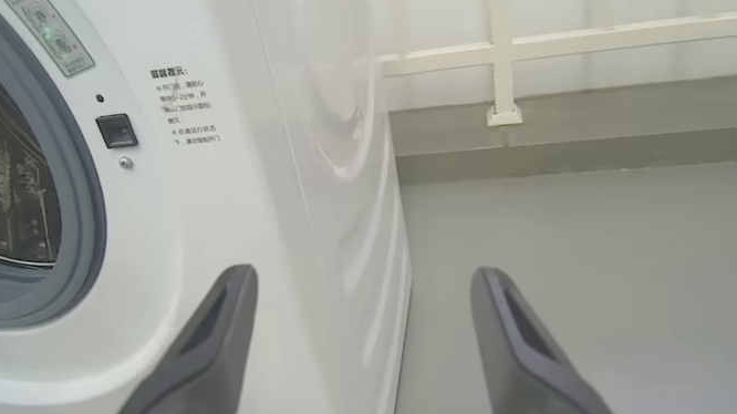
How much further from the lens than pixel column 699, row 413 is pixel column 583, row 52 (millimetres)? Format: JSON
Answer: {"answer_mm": 547}
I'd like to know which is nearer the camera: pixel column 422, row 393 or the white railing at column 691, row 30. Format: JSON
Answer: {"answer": "pixel column 422, row 393"}
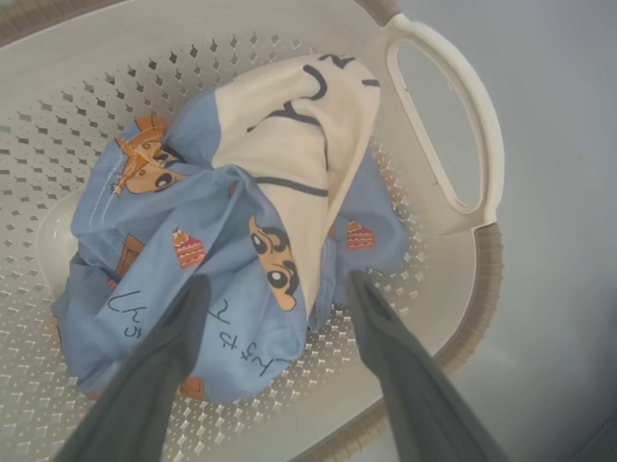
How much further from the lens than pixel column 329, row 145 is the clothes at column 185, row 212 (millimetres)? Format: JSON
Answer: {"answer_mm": 21}
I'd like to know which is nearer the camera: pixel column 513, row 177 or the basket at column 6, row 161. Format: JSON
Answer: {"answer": "basket at column 6, row 161"}
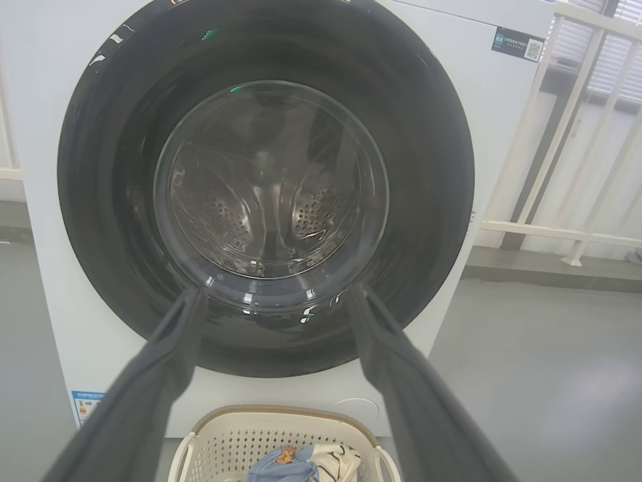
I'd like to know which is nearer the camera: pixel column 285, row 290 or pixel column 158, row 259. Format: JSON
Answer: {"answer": "pixel column 158, row 259"}
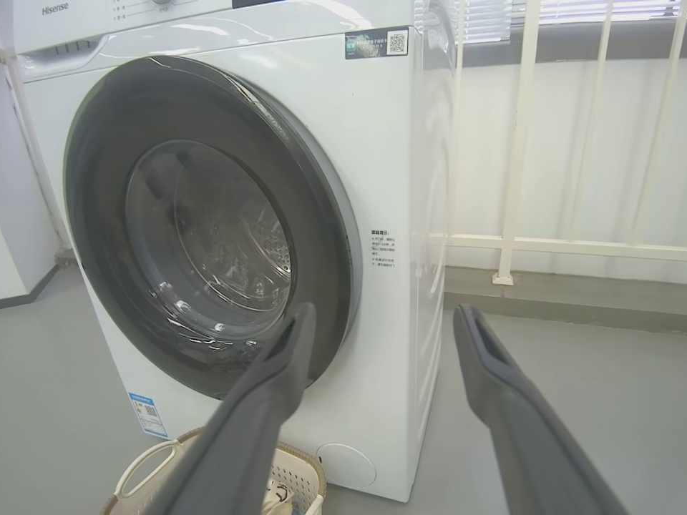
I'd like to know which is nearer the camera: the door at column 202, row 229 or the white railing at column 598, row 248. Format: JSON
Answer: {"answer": "door"}
